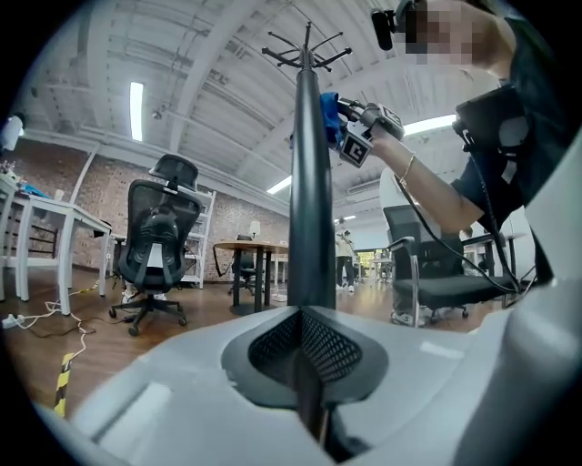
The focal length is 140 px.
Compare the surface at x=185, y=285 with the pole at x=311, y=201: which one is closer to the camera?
The pole at x=311, y=201

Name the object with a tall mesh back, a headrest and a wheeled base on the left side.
A black office chair

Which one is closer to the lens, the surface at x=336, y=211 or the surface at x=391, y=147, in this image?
The surface at x=391, y=147

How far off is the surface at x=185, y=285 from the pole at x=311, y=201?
10.1 feet

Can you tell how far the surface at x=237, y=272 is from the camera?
5.3 feet

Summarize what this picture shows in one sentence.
A person wearing head-mounted gear reaches a hand-held device and a blue item toward a tall dark stand in an open office-like room.

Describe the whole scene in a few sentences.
A large open room with a wooden floor, brick walls and a white ceiling holds several desks, tables and black office chairs. A dark upright stand with hooks at its top rises in the center, and a person in a dark shirt on the right holds a device and a blue item up against it. Cables and yellow-and-black striped tape lie on the floor at the left.

